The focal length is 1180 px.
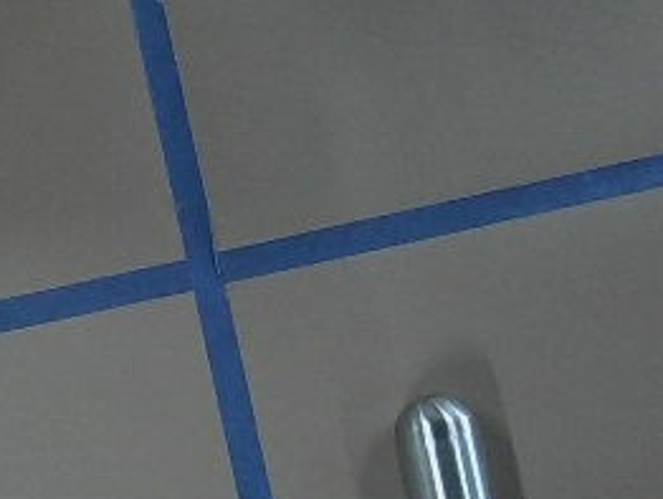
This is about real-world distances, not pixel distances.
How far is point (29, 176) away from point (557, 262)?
0.527 ft

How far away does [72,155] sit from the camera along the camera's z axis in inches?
13.86

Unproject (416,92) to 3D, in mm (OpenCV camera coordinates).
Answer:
(25, -47, 364)

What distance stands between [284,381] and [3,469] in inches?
3.47

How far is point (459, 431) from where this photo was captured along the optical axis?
33.9 centimetres

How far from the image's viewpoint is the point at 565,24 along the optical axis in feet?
1.22

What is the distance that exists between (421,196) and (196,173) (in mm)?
68

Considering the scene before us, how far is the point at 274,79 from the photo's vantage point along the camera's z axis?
1.183 feet

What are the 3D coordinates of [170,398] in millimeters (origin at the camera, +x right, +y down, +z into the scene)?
(-48, 44, 347)

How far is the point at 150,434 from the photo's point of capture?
1.131 feet

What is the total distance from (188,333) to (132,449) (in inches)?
1.52

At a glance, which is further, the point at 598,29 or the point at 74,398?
the point at 598,29

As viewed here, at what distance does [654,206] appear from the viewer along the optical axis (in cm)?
36.7

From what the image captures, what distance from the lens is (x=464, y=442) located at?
0.34m

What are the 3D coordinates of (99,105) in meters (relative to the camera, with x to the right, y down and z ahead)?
(-0.070, -0.044, 0.355)

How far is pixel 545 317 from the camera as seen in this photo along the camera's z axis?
36.0 cm

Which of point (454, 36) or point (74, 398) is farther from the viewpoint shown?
point (454, 36)

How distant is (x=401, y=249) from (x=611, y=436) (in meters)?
0.08

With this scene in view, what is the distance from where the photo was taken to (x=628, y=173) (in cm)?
36.7

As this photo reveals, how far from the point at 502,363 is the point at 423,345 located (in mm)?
24
